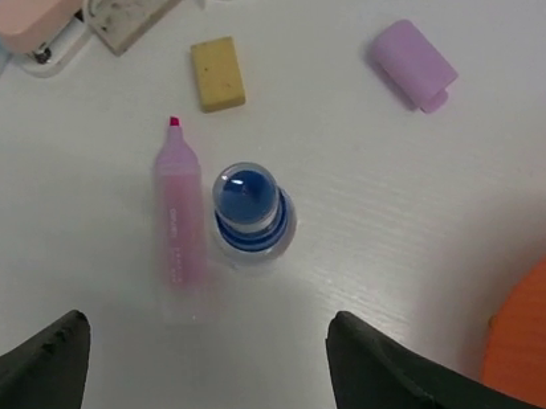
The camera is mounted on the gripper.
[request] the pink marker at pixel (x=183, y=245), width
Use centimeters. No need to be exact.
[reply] The pink marker at pixel (x=183, y=245) is approximately 2 centimeters in width.
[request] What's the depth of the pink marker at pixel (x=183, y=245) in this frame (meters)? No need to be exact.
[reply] The distance from the camera to the pink marker at pixel (x=183, y=245) is 0.26 meters.
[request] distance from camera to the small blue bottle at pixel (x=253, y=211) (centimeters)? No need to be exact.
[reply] In this image, the depth of the small blue bottle at pixel (x=253, y=211) is roughly 14 centimeters.
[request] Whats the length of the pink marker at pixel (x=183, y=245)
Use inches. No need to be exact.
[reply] The true length of the pink marker at pixel (x=183, y=245), not its pixel size, is 4 inches.
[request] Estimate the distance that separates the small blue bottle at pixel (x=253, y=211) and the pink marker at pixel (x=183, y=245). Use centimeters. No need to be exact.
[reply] As the crow flies, the small blue bottle at pixel (x=253, y=211) to the pink marker at pixel (x=183, y=245) is 13 centimeters.
